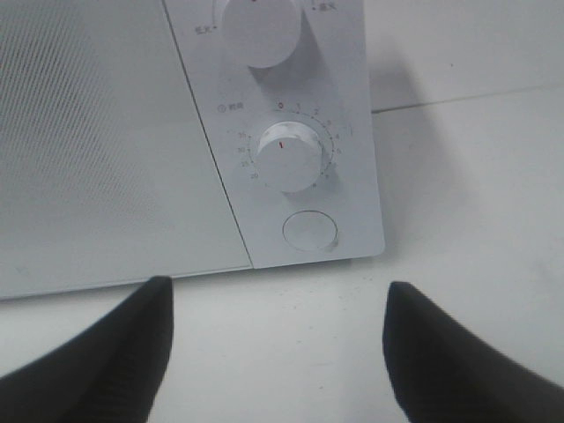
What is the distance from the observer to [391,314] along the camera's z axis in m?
0.12

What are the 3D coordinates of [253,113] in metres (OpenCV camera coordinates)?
(-0.016, -0.044, 0.236)

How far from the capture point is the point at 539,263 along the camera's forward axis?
0.27m

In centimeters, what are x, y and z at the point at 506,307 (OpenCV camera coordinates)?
(12.8, 6.5, 25.5)

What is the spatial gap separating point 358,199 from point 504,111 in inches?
9.59

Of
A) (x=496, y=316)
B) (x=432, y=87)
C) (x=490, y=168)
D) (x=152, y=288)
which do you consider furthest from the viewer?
(x=432, y=87)

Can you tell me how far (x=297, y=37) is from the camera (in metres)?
0.20

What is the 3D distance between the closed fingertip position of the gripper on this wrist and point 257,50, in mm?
128

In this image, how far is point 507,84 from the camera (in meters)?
0.46

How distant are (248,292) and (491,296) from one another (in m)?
0.16

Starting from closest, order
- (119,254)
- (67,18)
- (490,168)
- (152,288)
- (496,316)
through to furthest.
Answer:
(152,288), (67,18), (496,316), (119,254), (490,168)

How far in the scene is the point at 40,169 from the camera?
0.26 metres

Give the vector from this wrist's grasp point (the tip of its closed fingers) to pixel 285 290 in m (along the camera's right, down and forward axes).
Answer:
(0.002, 0.037, 0.194)

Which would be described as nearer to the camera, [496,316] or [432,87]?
[496,316]

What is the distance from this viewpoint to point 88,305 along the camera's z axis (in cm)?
35.9

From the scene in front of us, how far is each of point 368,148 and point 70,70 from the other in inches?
6.38

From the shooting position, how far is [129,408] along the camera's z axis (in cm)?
8.5

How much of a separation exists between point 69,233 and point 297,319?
0.16 metres

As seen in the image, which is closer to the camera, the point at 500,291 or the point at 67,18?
the point at 67,18

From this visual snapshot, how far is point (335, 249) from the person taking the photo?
29.2 centimetres

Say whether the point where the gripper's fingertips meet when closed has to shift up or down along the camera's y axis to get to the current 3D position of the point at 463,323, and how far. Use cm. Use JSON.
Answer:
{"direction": "down", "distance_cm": 4.3}

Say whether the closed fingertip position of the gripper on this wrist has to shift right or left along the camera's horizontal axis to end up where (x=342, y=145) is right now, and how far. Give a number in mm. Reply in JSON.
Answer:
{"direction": "right", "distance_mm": 33}

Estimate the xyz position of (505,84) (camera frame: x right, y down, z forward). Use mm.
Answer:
(233, -116, 464)

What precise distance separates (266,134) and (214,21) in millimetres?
62

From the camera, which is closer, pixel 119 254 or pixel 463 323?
pixel 463 323

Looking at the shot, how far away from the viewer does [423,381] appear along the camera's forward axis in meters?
0.10

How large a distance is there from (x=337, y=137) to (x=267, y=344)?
0.14m
